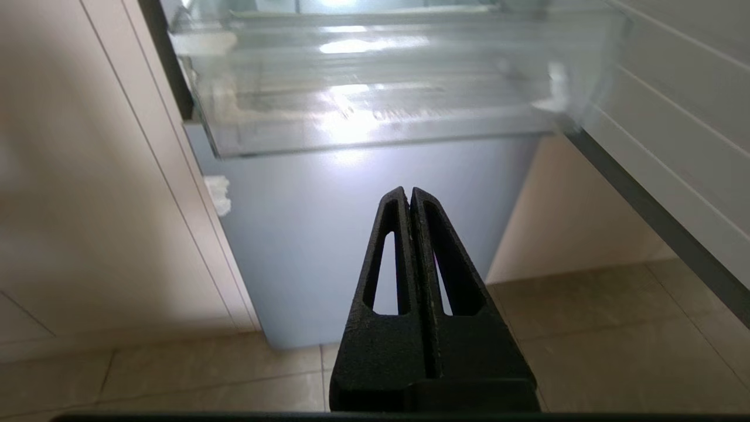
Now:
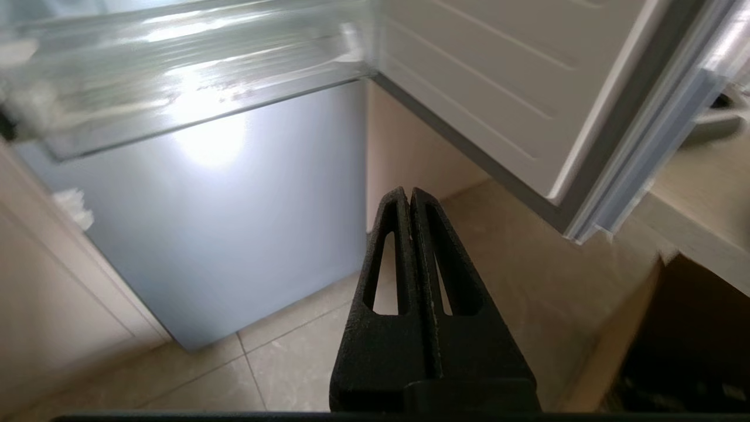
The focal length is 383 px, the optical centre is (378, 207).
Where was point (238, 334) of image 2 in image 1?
[321, 347]
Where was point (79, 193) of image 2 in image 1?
[225, 182]
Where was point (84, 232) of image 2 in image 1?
[218, 216]
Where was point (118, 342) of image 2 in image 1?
[216, 317]
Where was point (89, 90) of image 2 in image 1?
[266, 92]
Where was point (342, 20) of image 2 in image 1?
[553, 60]
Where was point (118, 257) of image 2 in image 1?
[239, 246]
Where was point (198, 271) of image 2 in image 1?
[305, 279]
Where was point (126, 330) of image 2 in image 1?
[226, 309]
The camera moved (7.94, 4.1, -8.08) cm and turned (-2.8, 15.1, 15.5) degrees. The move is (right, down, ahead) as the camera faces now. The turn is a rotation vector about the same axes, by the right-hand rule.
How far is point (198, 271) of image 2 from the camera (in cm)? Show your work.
Match in image 1: (305, 279)
Lens distortion: small
With the camera's turn undone = (305, 279) rotated by (2.8, -15.1, -15.5) degrees = (217, 297)
Disparity in y = 297 - 271 = 26 px
Pixels from centre = 297 - 207 = 90 px
Depth = (focal length · move down - pixels from centre · move ahead) / disparity = (383 · 4.1 - 90 · (-8.08)) / 26 = (1570.3 - (-727.2)) / 26 = 2297.5 / 26 = 88.4 cm
